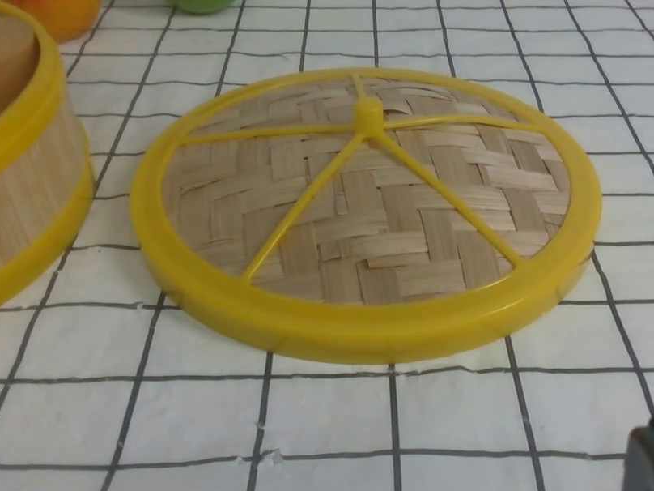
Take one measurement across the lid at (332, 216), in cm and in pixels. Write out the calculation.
Real size ~ 20.9 cm
Opposite edges: (131, 216), (600, 216)
Apparent size = 600 - 131 = 469 px
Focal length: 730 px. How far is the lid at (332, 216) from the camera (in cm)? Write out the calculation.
Distance from the camera = focal length * real size / apparent size = 730 * 20.9 / 469 = 32.5 cm
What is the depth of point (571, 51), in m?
0.488
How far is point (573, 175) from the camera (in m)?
0.348
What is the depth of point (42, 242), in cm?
32.4
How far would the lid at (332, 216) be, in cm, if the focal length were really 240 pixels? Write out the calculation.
Distance from the camera = focal length * real size / apparent size = 240 * 20.9 / 469 = 10.7 cm
